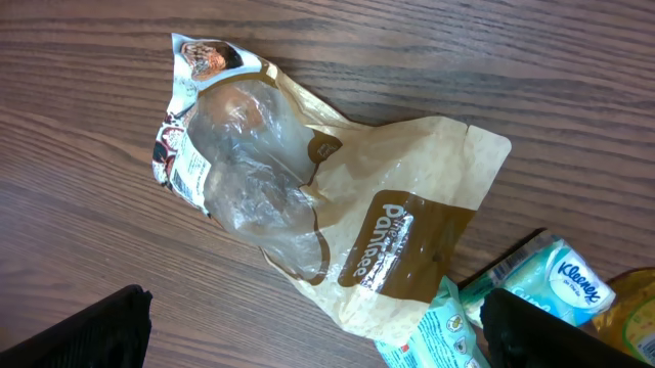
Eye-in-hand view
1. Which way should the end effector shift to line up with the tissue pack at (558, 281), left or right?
Right
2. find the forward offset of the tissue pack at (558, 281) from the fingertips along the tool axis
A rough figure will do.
84 mm
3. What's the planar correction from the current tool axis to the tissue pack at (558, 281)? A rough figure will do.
Right by 139 mm, then down by 65 mm
